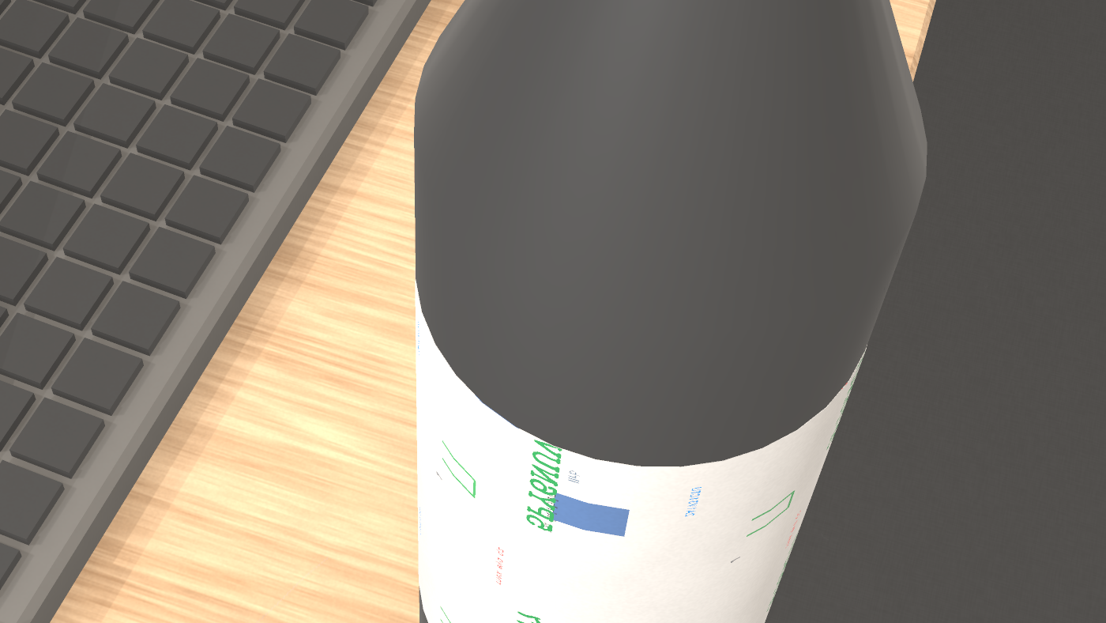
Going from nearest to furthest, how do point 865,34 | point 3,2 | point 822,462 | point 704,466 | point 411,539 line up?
point 865,34
point 704,466
point 822,462
point 411,539
point 3,2

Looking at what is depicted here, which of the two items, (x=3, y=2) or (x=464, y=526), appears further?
(x=3, y=2)

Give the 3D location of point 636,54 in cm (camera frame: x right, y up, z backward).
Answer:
(1.0, 3.2, -21.3)

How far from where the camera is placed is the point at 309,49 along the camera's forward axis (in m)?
0.49

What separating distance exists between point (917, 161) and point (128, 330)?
0.798ft

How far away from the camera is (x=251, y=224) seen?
0.46 m

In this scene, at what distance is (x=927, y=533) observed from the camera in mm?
1199

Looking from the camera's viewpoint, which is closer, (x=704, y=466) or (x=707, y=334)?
(x=707, y=334)

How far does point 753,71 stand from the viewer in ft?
0.70

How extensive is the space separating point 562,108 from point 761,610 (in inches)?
5.90

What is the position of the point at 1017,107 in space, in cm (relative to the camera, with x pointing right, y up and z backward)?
(38.7, 17.0, -143.6)

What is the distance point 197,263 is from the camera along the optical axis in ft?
1.45

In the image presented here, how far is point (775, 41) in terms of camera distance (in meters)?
0.21

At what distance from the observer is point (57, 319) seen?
1.419 feet

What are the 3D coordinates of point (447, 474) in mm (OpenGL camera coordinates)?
(-18, -28, -299)

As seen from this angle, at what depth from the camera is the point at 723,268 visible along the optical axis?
0.23 m

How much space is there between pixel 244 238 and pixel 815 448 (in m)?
0.21

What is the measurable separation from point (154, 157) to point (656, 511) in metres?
0.24

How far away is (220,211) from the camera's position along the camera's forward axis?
17.83 inches

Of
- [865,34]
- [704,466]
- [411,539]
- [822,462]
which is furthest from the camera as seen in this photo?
[411,539]

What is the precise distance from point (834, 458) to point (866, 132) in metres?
1.02

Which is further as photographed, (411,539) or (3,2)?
(3,2)

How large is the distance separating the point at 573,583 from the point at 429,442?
0.04m
